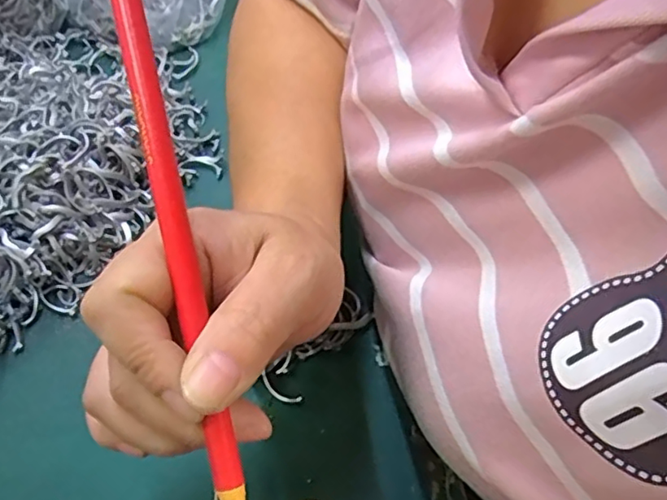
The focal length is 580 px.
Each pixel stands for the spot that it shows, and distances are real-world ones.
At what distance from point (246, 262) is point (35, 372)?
20.6 centimetres

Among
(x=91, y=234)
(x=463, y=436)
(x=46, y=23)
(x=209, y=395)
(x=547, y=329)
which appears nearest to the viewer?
(x=209, y=395)

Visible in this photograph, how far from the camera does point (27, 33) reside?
0.480 meters

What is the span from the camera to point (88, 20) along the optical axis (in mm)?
497

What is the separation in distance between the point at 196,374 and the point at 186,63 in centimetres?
38.0

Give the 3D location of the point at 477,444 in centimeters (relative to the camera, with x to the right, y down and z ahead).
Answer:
(4.8, 6.7, 20.0)

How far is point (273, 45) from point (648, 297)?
21.4 centimetres

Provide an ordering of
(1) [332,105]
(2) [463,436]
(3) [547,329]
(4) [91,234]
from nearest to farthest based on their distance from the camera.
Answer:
(3) [547,329] → (2) [463,436] → (1) [332,105] → (4) [91,234]

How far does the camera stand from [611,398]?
0.157m

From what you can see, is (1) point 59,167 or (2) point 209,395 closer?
(2) point 209,395

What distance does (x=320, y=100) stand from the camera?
29.1cm

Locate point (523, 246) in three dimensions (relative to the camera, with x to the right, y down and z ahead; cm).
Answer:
(6.0, 0.1, 20.7)

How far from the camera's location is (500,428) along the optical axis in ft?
0.626

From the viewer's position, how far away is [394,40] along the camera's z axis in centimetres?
24.3

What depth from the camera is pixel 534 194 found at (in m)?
0.202

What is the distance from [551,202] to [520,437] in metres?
0.073

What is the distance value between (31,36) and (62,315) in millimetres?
272

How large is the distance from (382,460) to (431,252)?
0.356 feet

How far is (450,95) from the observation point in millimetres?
215

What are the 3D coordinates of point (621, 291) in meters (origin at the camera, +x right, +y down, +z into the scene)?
(0.074, 0.013, 0.167)

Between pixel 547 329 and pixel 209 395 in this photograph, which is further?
pixel 547 329

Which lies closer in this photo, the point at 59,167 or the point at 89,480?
the point at 89,480

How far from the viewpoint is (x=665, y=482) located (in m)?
0.153
